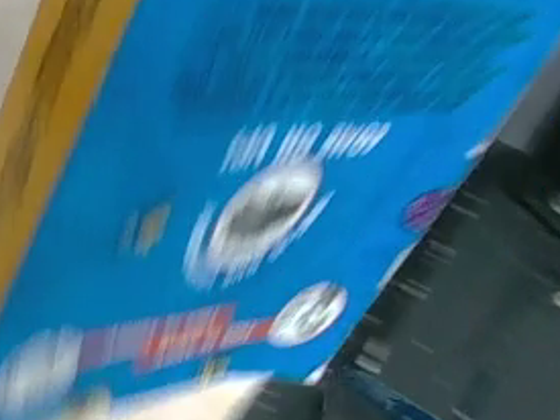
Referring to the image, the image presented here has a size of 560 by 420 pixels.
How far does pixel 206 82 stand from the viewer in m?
0.152

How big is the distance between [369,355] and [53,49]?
32.9 centimetres

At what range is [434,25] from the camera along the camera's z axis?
18.2cm

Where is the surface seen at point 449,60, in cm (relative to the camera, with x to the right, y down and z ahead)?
(3.3, -3.0, 19.6)

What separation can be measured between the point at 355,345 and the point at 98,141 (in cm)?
31.5

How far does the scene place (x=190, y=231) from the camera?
0.181m

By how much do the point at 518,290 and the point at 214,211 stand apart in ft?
1.113

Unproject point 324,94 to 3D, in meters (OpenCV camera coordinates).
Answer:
(0.008, -0.022, 0.176)

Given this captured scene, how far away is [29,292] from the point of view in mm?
162

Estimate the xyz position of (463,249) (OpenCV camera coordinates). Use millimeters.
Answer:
(91, 22, 482)

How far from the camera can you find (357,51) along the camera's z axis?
0.173 meters

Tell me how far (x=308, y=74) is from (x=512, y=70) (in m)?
0.065

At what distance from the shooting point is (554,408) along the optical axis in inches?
19.09

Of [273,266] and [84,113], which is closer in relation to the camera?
[84,113]

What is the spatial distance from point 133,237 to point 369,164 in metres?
0.062

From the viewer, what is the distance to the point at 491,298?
48.2 centimetres

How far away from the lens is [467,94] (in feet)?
0.691

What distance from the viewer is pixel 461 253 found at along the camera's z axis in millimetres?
481
